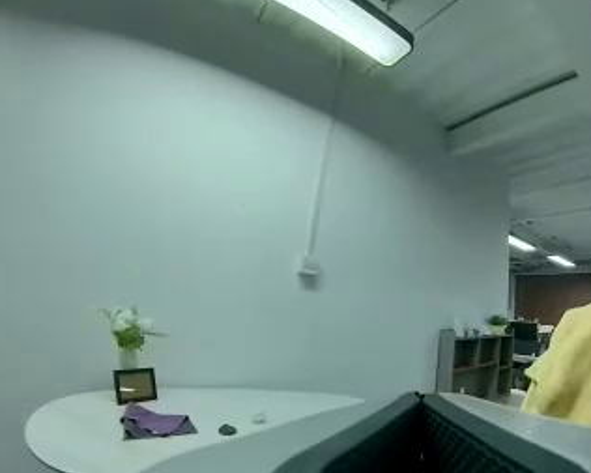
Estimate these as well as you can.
Input: For the point at [223, 28] and the point at [483, 391], whose distance to the camera is larger?
Output: the point at [483, 391]
Input: the depth at the point at [373, 131]?
Output: 1.66 meters
Input: distance from camera to the point at [554, 114]?
Output: 1.10 meters
Input: Could you work out the distance between the point at [438, 12] and the point at [373, 131]?
Output: 0.77 meters
Input: If you stretched a string from the point at [554, 114] straight to the point at [223, 28], how long would it be?
Output: 1.90 meters
